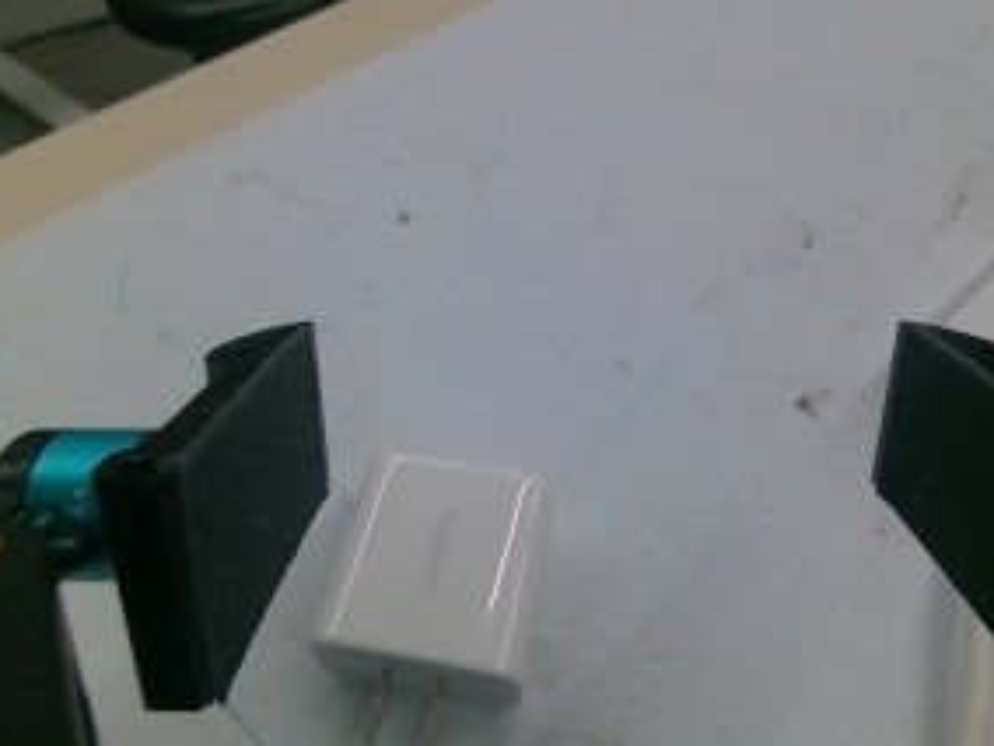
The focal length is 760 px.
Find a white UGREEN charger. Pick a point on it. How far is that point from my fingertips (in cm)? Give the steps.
Where the fingertips would meet: pixel (600, 411), depth ≈ 11.4 cm
White UGREEN charger: pixel (428, 604), depth ≈ 16.4 cm
Ahead = object depth - fingertip depth = 16.4 - 11.4 = 5.0 cm
Right of the fingertips ≈ -3.3 cm
Down from the fingertips ≈ 4.5 cm
Straight-line distance = √(ahead² + right² + down²) = √(5.0² + (-3.3)² + 4.5²) = 7.5 cm
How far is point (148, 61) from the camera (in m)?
1.50
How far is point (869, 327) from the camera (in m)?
0.26
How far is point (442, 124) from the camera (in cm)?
31.9
